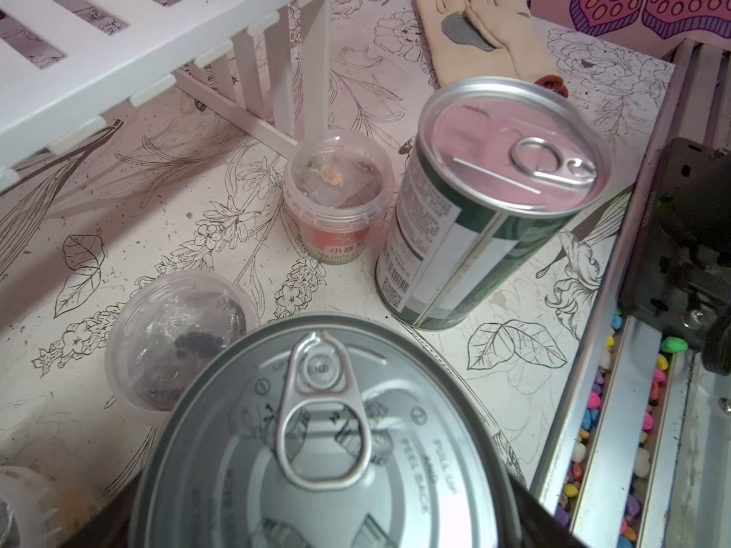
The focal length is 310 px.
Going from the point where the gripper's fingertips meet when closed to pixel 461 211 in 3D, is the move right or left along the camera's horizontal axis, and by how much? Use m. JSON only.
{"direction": "right", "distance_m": 0.048}

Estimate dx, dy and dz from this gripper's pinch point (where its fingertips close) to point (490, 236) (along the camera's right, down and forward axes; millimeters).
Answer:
(61, -63, 33)

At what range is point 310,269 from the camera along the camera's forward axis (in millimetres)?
227

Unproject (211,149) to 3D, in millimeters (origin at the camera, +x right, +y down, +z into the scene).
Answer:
(-144, -109, 269)

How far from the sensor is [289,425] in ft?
0.221

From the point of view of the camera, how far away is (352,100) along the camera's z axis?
0.320 m

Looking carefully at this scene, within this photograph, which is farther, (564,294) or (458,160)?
(564,294)

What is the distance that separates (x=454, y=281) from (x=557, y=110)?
0.081 m

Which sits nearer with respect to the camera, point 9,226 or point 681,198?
point 9,226

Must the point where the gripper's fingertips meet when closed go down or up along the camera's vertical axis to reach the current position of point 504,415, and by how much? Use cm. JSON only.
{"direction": "down", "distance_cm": 3.2}

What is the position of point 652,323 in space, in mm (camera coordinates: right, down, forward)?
(193, 31, 236)

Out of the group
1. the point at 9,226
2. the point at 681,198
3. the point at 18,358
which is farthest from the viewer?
the point at 681,198

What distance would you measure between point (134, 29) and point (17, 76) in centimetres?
4.5

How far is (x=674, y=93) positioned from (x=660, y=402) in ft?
1.102

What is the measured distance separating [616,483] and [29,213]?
1.445ft

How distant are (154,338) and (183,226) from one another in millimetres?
126

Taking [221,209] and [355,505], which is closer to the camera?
[355,505]

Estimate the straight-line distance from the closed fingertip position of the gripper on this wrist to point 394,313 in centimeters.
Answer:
12.8

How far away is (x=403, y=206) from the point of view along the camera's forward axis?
156 millimetres

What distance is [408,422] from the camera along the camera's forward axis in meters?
0.072

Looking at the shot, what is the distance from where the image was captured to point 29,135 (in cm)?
8.3

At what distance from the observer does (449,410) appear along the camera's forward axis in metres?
0.074

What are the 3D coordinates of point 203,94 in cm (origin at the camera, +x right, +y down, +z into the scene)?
(-15.9, -16.5, 28.2)

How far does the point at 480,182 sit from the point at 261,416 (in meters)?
0.105

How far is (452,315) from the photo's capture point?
19.6cm

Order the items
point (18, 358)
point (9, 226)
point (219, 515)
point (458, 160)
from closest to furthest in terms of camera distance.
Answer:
point (219, 515) → point (458, 160) → point (18, 358) → point (9, 226)

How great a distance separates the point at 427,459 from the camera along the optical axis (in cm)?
6.9
